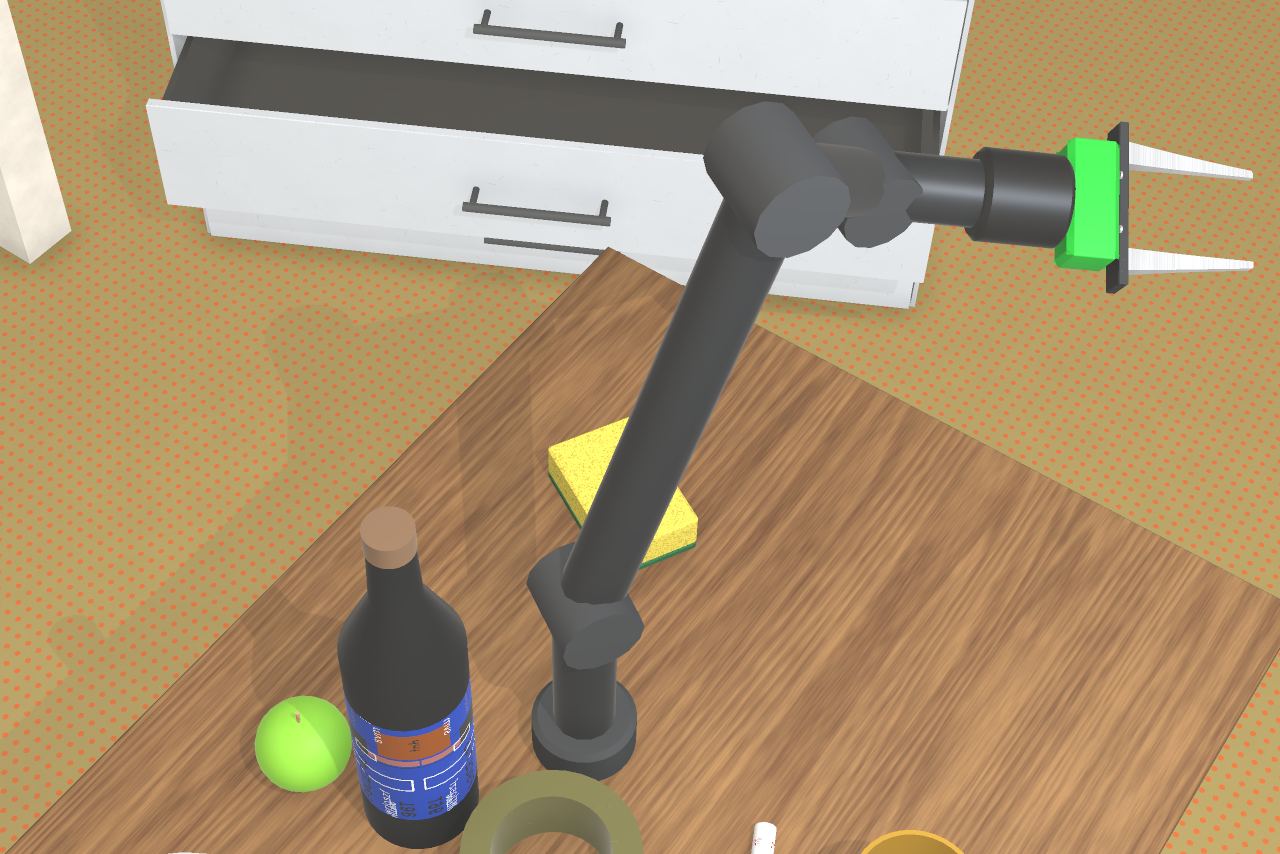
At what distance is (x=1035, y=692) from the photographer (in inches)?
54.34

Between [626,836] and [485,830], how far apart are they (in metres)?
0.088

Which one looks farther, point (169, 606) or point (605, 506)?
point (169, 606)

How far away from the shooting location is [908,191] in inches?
46.04

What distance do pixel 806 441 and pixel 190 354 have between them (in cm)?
114.2

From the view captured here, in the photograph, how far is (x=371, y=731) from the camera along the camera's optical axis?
1.188 meters

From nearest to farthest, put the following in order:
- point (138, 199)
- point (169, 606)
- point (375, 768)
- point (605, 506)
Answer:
point (605, 506) → point (375, 768) → point (169, 606) → point (138, 199)

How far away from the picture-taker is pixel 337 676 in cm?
137.4

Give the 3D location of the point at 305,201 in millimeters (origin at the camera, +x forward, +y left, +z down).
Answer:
(2318, 388, -261)

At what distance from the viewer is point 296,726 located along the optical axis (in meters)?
1.283

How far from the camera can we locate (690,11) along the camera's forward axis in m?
2.175

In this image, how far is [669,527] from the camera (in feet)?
4.652

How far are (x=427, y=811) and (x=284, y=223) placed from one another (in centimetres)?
138.7

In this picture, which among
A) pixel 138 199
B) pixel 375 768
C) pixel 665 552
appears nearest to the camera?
pixel 375 768

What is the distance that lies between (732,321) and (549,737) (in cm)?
38.8

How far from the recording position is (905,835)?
1201 millimetres

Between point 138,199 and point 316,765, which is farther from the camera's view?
point 138,199

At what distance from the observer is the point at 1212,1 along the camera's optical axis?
9.518ft

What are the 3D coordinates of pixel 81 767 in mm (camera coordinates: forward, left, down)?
(2076, 579, 353)

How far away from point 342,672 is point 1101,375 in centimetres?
149.2

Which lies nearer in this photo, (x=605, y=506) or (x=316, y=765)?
(x=605, y=506)

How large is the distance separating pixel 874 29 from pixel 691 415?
1.181m

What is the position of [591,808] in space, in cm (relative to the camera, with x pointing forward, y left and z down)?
(126.3, 3.1, 24.1)
